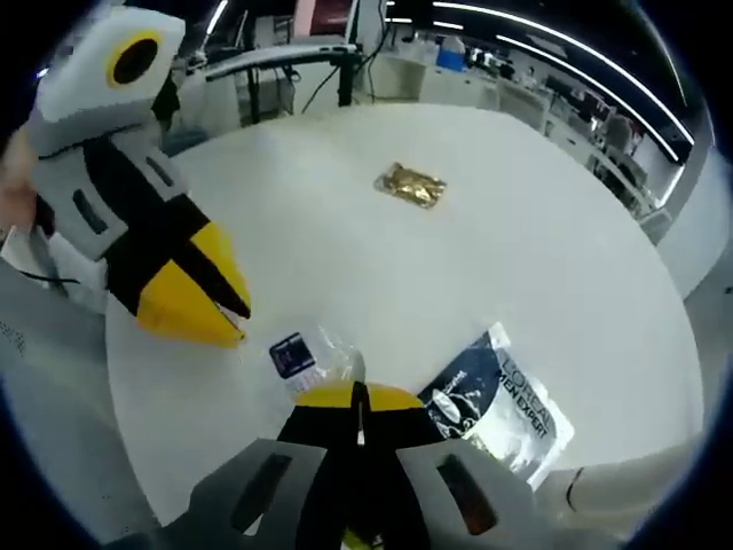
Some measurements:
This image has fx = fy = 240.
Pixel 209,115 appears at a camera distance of 1019 mm.
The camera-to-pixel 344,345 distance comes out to 139 mm.
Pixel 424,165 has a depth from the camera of 271 mm.
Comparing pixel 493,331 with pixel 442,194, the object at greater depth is pixel 442,194.
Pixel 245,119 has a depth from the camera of 1286 mm.
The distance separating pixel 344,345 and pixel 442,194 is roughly 188 mm.
